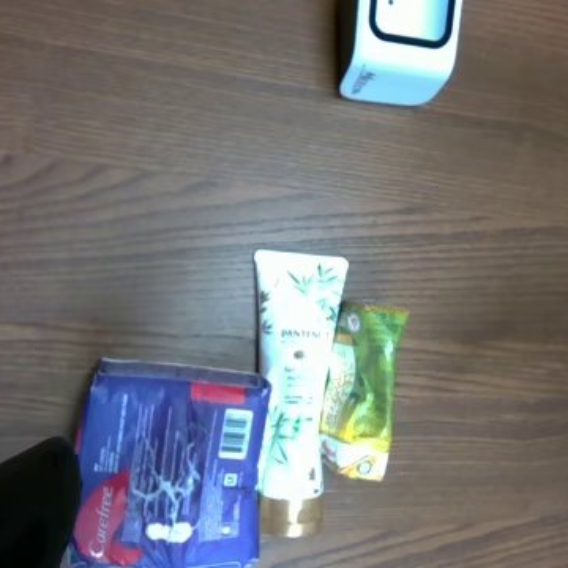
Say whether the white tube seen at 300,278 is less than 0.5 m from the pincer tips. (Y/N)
Y.
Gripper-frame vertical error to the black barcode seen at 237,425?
Down: 0.167 m.
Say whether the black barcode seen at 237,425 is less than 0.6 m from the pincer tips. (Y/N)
Y.
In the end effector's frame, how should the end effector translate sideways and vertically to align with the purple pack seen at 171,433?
Left: 0.111 m, then down: 0.162 m.
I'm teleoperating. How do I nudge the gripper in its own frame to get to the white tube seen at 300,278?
Left: 0.032 m, then down: 0.104 m, then forward: 0.302 m.
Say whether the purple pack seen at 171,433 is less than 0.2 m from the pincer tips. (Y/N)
N.
